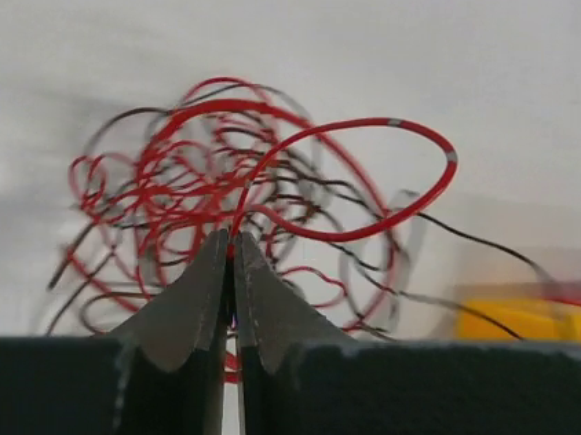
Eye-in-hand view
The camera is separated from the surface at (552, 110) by 49.3 centimetres.
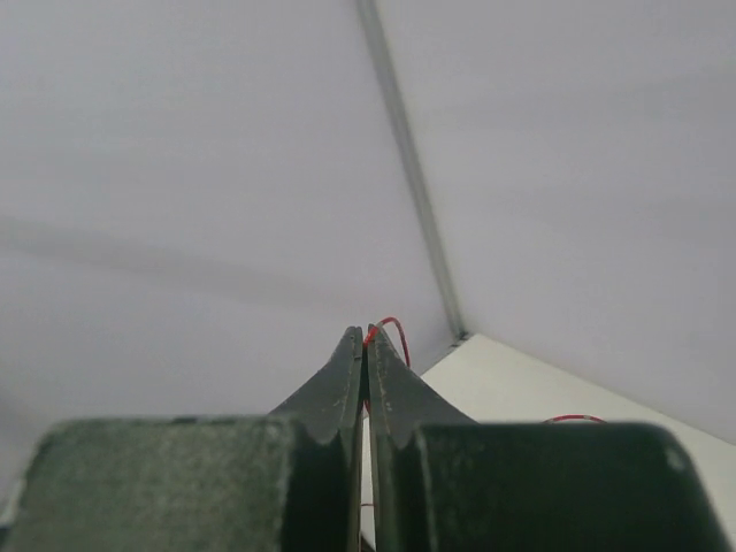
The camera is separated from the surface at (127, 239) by 72.4 centimetres.
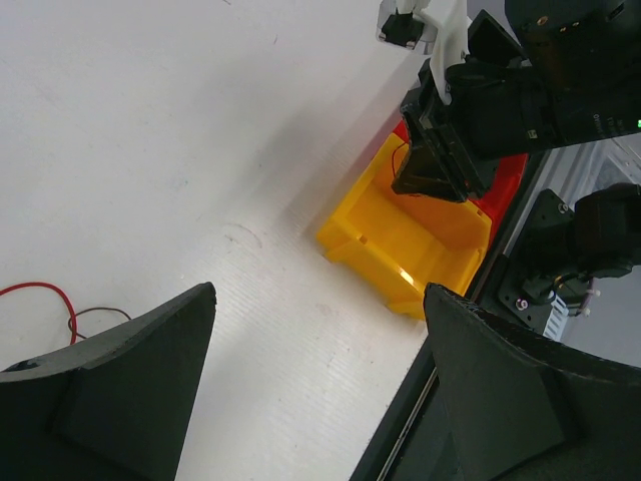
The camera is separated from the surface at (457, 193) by 32.2 centimetres.
